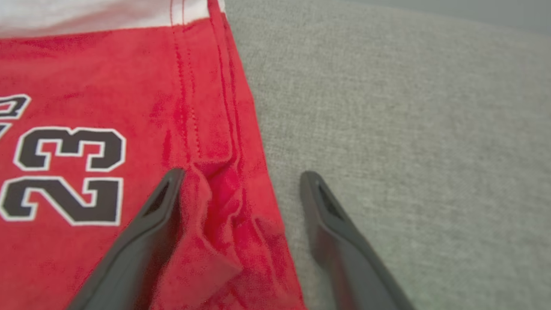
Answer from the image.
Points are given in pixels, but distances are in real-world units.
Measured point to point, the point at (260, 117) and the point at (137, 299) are 7 centimetres apart.
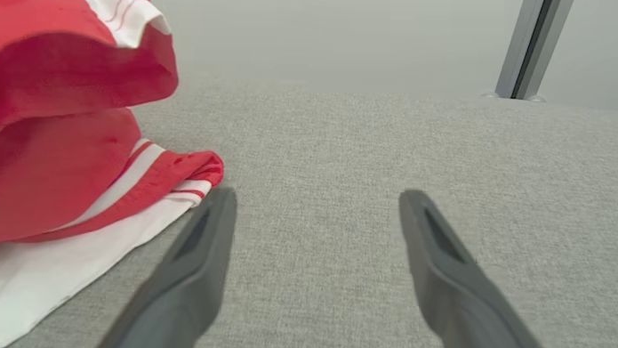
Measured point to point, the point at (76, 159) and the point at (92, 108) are 3 centimetres apart.
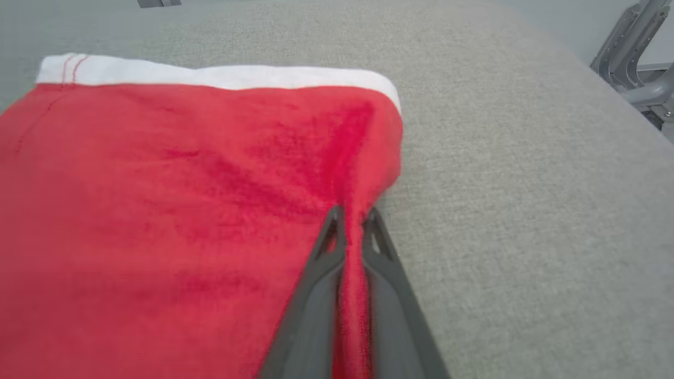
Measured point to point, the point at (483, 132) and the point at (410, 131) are 4 centimetres apart.
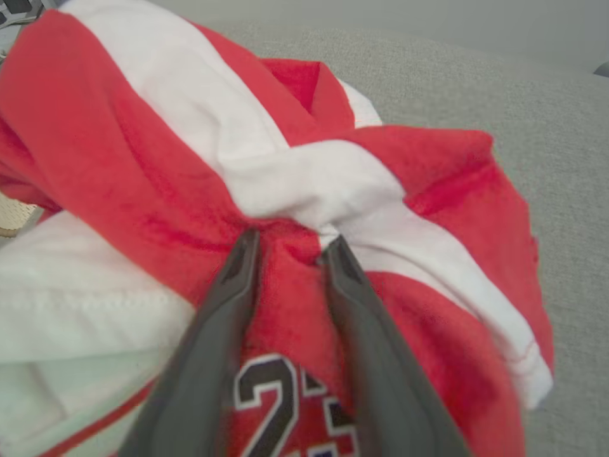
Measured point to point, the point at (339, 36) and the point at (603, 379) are 31 centimetres apart.
